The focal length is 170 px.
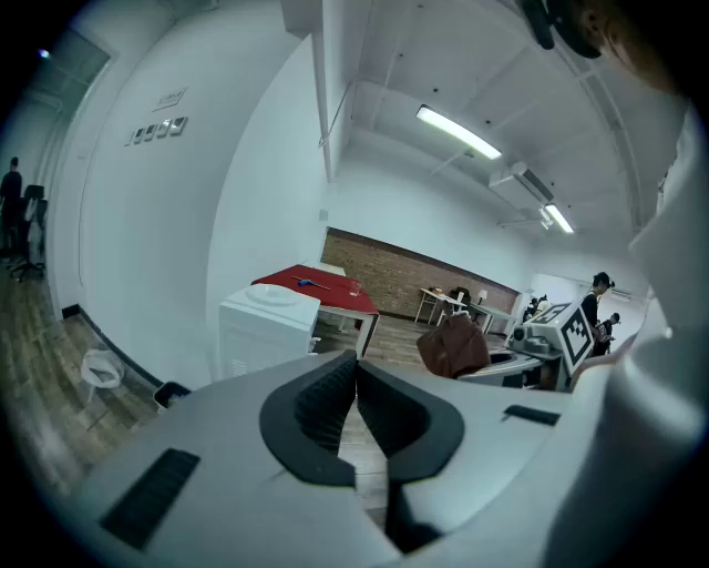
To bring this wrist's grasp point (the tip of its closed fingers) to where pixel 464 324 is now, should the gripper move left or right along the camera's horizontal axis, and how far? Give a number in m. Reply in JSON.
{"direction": "right", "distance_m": 0.124}

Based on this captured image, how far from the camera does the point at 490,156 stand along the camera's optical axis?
151.6 cm

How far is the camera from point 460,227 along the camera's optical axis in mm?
3021

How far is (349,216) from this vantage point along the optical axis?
2.874 m

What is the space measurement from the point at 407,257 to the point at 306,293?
2527 mm

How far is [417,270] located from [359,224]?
142.4 centimetres

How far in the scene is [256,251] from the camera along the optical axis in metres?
0.877

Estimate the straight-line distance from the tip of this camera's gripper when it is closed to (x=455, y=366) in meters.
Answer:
0.124

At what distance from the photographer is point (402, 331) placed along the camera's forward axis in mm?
2741

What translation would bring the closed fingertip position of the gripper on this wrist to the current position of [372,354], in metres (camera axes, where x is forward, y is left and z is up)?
(1.767, -0.212, -0.841)

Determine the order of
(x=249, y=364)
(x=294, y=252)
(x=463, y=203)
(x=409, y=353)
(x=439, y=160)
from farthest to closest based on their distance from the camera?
(x=463, y=203) → (x=439, y=160) → (x=409, y=353) → (x=294, y=252) → (x=249, y=364)

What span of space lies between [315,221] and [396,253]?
5.220 ft

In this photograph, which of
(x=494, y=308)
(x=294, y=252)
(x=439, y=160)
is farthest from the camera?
(x=494, y=308)

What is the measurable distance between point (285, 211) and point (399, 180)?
8.282 ft

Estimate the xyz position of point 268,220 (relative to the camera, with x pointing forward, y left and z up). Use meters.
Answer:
(0.923, 0.521, 0.359)

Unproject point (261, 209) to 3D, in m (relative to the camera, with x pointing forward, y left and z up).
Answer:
(0.798, 0.497, 0.379)

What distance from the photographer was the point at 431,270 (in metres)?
3.193

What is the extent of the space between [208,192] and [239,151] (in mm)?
189

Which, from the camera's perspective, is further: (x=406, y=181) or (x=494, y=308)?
(x=494, y=308)

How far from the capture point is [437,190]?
2.871 m

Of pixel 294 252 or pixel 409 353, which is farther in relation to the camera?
pixel 409 353

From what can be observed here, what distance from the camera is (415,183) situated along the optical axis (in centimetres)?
282.9

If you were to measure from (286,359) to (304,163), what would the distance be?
142.5 cm

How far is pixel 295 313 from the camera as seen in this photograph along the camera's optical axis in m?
0.481

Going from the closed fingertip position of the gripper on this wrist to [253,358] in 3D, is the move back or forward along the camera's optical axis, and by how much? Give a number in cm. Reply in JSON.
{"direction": "forward", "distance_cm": 32.3}

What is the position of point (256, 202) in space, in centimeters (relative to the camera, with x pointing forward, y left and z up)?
(71.9, 48.5, 38.1)

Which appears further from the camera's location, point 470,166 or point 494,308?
point 494,308
